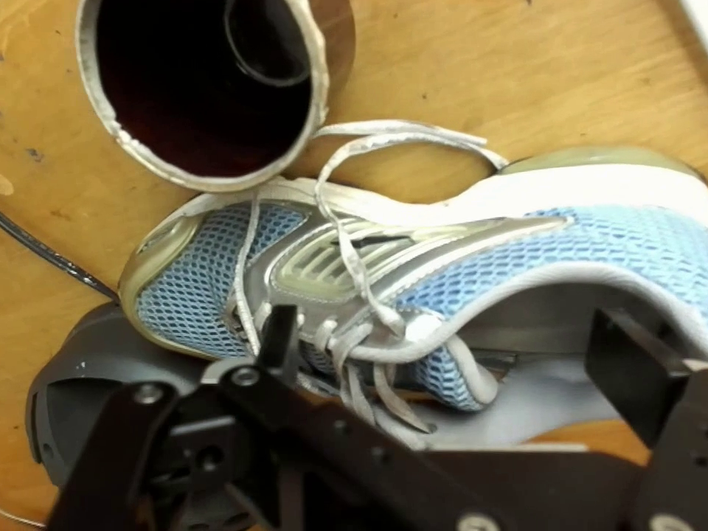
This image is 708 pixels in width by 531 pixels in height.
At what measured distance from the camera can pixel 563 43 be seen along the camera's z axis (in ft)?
0.694

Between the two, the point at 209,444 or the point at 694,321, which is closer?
the point at 209,444

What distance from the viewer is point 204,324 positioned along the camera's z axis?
0.251 meters

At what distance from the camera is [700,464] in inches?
3.38

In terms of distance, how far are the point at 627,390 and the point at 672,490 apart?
0.221ft

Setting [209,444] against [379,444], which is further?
[209,444]

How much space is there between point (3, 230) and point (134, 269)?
0.130 m

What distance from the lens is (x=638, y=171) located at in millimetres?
205

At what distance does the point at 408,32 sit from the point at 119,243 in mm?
198

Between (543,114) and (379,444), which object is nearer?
(379,444)

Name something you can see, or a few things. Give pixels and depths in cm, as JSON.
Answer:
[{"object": "dark brown cup", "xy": [203, 96], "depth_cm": 20.9}, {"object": "shoe", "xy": [453, 259], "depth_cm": 17.8}]

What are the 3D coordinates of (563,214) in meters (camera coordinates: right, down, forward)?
(0.073, -0.018, 0.192)

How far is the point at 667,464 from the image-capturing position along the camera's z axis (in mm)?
85

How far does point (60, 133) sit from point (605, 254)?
0.854ft

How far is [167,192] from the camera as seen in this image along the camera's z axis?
11.12 inches

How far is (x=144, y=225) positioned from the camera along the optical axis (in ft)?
0.976

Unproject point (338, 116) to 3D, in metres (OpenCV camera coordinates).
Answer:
(-0.007, -0.067, 0.244)

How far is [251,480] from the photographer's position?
0.115 metres
